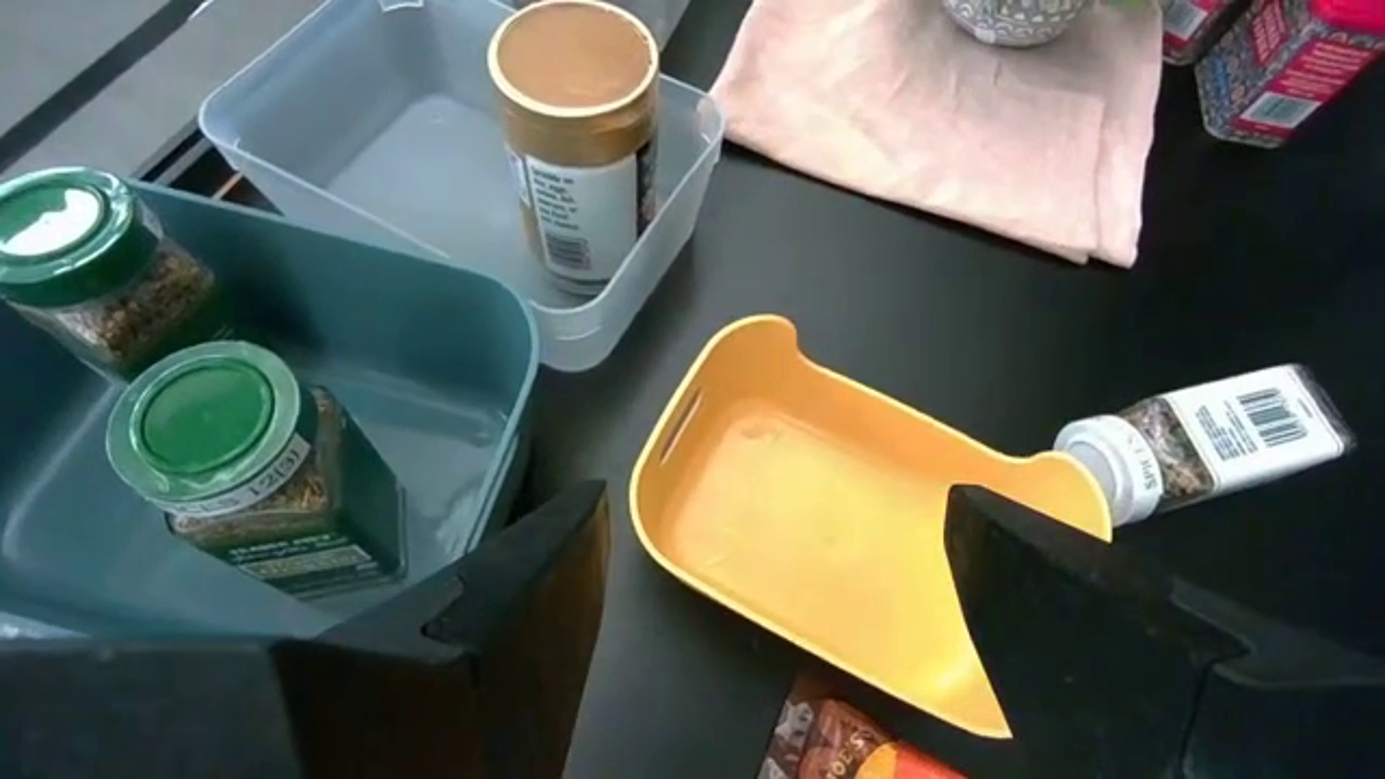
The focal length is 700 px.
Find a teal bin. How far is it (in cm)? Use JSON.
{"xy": [397, 327], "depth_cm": 27.6}
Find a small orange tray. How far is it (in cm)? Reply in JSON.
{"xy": [795, 472], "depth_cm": 29.9}
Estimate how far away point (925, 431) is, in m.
0.276
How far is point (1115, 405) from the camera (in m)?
0.328
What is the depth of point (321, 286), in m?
0.265
